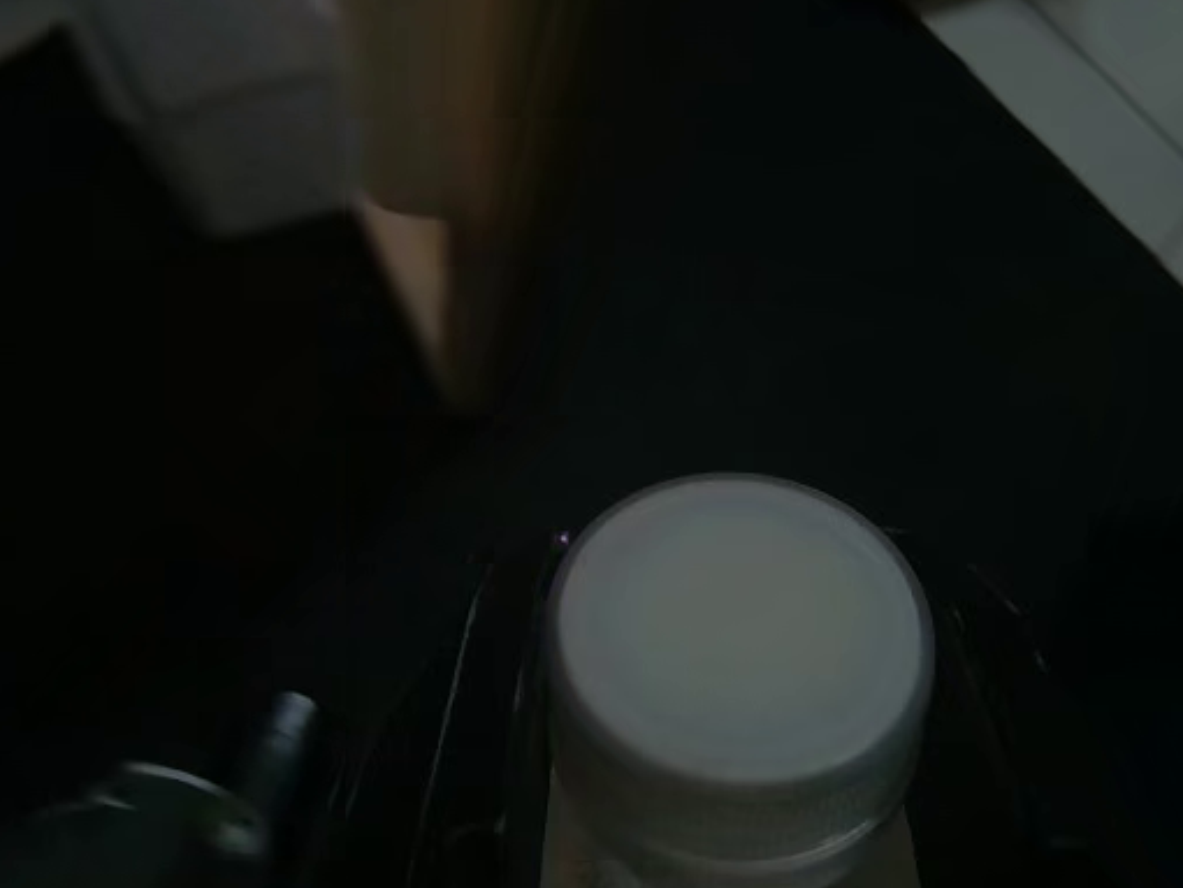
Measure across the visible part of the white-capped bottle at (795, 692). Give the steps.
True span ≈ 3.1 cm
Edge pixels: (550, 692), (931, 692)
Apparent span = 931 − 550 = 381 px
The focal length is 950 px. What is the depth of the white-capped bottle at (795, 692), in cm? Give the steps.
Depth = focal length × true span ÷ apparent span = 950 × 3.1 ÷ 381 = 7.7 cm
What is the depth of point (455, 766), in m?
0.070
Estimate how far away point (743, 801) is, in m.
0.071
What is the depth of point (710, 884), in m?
0.077
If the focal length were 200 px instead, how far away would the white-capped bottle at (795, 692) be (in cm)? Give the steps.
Depth = focal length × true span ÷ apparent span = 200 × 3.1 ÷ 381 = 1.6 cm
